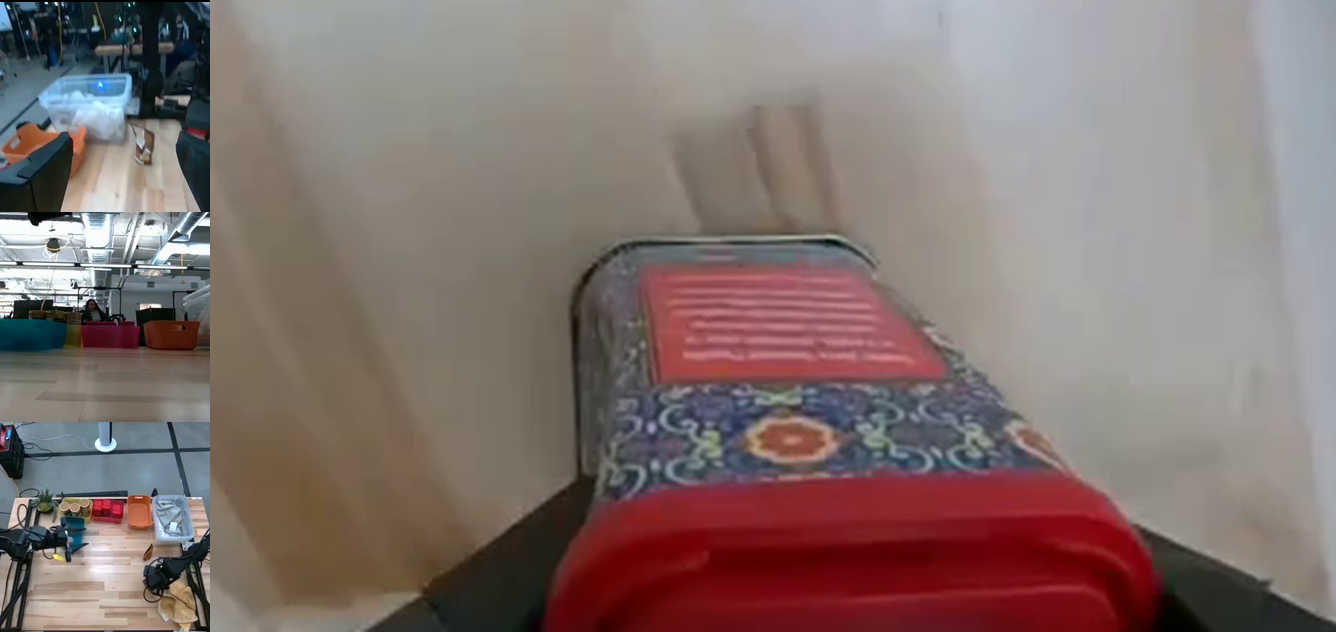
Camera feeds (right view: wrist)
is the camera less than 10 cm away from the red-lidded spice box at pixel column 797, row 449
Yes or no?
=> yes
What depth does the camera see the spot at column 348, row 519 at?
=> 0.147 m or so.
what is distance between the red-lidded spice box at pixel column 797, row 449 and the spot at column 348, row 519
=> Estimated: 0.101 m.
